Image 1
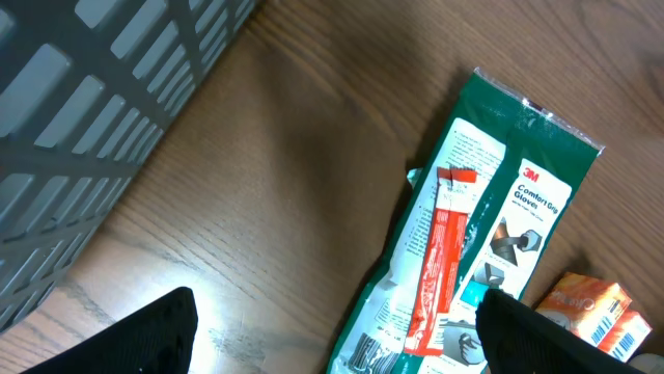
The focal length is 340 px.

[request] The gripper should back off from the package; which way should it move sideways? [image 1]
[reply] Left.
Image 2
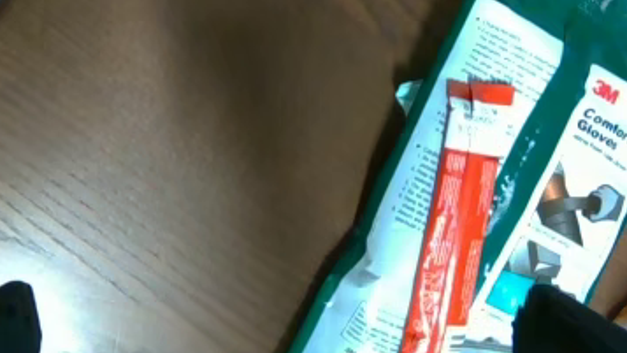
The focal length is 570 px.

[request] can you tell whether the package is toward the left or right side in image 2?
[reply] Right.
